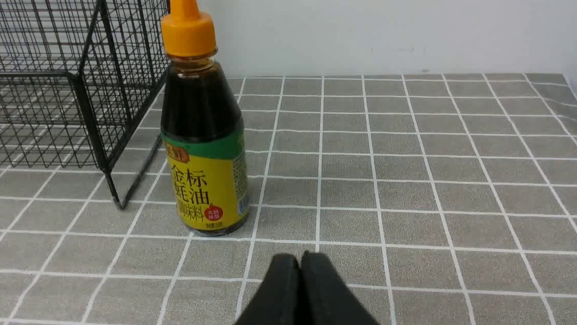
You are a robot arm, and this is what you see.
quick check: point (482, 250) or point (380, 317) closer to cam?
Point (380, 317) is the nearer one.

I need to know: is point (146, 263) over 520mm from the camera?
Nope.

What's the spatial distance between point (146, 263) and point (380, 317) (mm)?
It's about 174mm.

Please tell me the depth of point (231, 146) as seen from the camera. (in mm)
Close to 308mm.

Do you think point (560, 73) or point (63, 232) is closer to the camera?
That would be point (63, 232).

